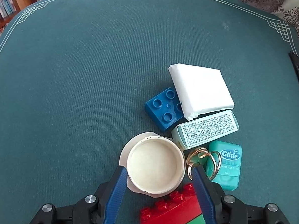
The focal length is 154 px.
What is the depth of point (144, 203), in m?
0.138
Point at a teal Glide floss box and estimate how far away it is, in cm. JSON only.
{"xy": [227, 167], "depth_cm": 14.0}
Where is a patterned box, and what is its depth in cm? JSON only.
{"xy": [207, 129], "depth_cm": 13.7}
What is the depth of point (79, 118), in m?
0.147
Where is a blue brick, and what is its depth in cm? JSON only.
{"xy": [164, 112], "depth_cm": 14.1}
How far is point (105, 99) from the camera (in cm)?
15.5
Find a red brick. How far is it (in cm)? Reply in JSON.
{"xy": [170, 215], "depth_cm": 11.0}
